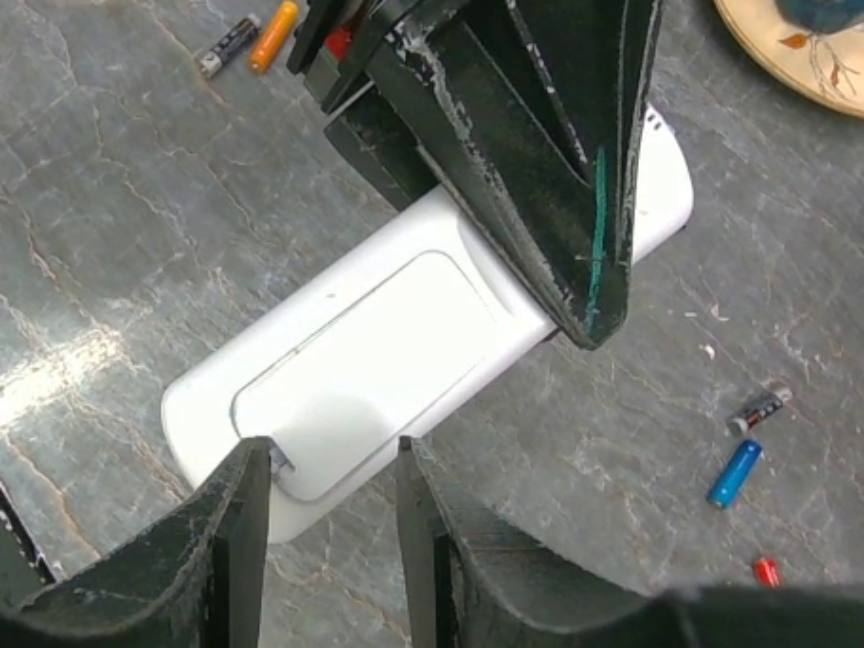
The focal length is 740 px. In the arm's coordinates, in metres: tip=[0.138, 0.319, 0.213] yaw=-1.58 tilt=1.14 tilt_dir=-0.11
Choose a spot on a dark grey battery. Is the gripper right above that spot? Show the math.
Dark grey battery: pixel (241, 35)
Going straight down, the gripper lands at: (313, 463)
Offset right in the image ≈ -0.005 m
Offset up in the image ≈ 0.241 m
Image right, in the arm's axes = (cos(yaw), sin(yaw)) = (cos(-1.58), sin(-1.58)) = (-0.009, -1.000)
Image up, in the arm's axes = (-sin(yaw), cos(yaw)) = (1.000, -0.009)
Move = offset right × image right + offset up × image up = -0.005 × (-0.009, -1.000) + 0.241 × (1.000, -0.009) = (0.241, 0.003) m
Target = tip + move = (0.138, 0.319) + (0.241, 0.003) = (0.379, 0.322) m
Distance to move = √(0.241² + 0.003²) = 0.241 m
Lined up (within 0.02 m)? 0.241 ≥ 0.02, so no
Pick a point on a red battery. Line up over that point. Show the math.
Red battery: pixel (768, 565)
Going straight down, the gripper lands at: (313, 463)
Offset right in the image ≈ 0.279 m
Offset up in the image ≈ -0.030 m
Image right, in the arm's axes = (cos(yaw), sin(yaw)) = (cos(-1.58), sin(-1.58)) = (-0.009, -1.000)
Image up, in the arm's axes = (-sin(yaw), cos(yaw)) = (1.000, -0.009)
Move = offset right × image right + offset up × image up = 0.279 × (-0.009, -1.000) + (-0.030) × (1.000, -0.009) = (-0.033, -0.279) m
Target = tip + move = (0.138, 0.319) + (-0.033, -0.279) = (0.105, 0.040) m
Distance to move = √((-0.033)² + (-0.279)²) = 0.281 m
Already lined up (within 0.02 m)? 0.281 ≥ 0.02, so no
